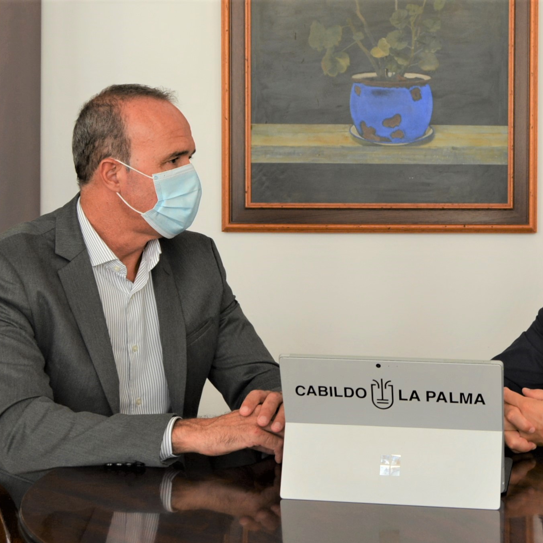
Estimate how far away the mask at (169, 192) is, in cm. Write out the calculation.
Opposite edges: (126, 204), (193, 166)
True size ~ 12.8 cm
Apparent size = sqrt((193 - 126)**2 + (204 - 166)**2) = 77 px
Focal length ~ 840 px
Distance = focal length * true size / apparent size = 840 * 12.8 / 77 = 139.6 cm
